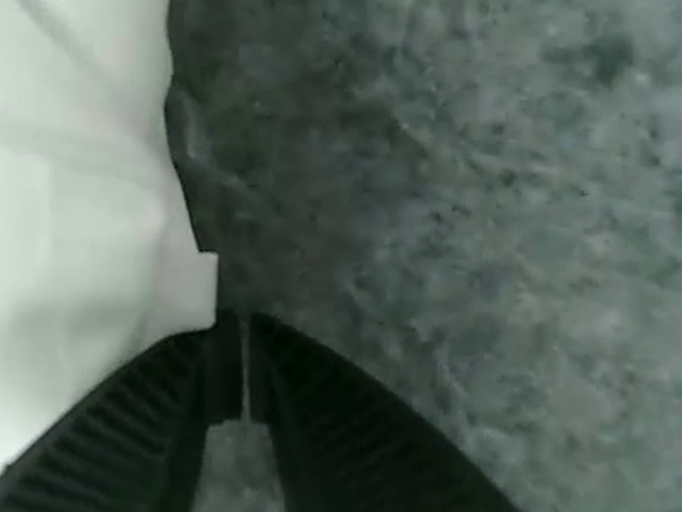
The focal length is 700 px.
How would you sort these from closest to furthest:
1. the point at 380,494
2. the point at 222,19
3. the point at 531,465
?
the point at 380,494
the point at 222,19
the point at 531,465

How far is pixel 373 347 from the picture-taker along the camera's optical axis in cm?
13.2

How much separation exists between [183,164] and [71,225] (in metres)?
0.028

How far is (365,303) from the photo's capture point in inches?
5.11

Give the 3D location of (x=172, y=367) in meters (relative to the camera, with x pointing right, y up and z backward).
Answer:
(-0.027, -0.018, -0.111)

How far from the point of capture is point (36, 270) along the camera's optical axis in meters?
0.101

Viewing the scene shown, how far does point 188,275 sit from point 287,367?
0.023 m

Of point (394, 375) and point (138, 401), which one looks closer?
point (138, 401)

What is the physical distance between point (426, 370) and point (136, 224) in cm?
6.0

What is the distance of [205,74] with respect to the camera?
0.391 feet

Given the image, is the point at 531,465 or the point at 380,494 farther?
the point at 531,465

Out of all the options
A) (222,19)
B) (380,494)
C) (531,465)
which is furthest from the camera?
(531,465)

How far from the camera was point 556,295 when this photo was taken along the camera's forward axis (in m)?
0.131

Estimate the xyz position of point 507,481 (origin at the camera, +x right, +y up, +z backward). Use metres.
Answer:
(0.031, -0.042, -0.139)

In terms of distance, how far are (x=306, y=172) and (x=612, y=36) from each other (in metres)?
0.056

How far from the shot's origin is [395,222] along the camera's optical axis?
0.127 metres

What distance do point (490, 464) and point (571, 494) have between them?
0.016m

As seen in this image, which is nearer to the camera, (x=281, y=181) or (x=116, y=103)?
(x=116, y=103)

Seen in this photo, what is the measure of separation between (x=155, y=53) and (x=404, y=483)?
0.069 meters

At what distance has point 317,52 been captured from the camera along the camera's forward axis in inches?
4.67

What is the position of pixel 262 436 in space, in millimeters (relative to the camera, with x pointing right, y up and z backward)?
(-15, -34, -135)

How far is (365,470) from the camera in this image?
0.303 feet

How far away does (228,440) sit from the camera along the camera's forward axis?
0.136 meters
